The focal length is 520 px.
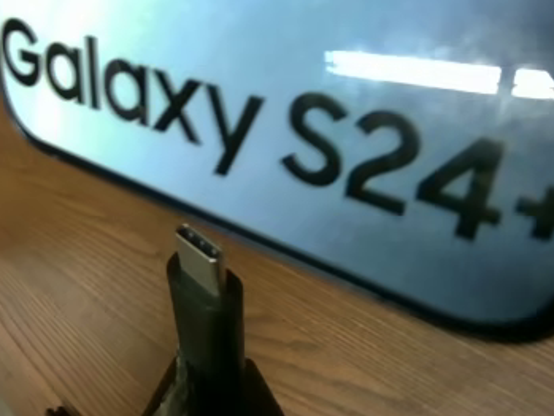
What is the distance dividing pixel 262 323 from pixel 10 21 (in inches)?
14.57

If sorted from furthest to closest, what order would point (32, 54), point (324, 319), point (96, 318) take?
point (96, 318) > point (324, 319) > point (32, 54)

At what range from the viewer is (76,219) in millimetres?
567

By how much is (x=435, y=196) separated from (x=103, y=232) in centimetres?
53.3

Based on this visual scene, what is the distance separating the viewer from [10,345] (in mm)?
608

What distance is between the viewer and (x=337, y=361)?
37.8 cm

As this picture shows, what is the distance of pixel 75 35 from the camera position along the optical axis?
2.35 inches

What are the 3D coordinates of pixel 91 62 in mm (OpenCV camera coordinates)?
(-22, -18, 60)

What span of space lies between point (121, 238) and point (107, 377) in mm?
139

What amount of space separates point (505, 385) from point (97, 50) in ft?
1.079

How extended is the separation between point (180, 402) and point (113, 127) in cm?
4.0

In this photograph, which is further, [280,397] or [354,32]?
[280,397]

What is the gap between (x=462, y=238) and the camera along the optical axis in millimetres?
45

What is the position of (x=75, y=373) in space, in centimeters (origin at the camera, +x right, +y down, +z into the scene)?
(-21.5, 17.7, 53.4)

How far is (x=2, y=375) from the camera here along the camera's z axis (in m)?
0.608

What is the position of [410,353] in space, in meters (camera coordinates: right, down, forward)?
(0.087, 0.096, 0.352)

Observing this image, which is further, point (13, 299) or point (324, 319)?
point (13, 299)

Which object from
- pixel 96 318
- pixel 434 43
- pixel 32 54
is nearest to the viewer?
pixel 434 43

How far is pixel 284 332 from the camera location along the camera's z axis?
1.325 ft

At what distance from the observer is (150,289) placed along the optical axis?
0.490 metres

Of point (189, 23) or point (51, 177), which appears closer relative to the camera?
point (189, 23)

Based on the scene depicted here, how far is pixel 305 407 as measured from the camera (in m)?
0.386

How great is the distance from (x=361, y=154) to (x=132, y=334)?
49.0cm
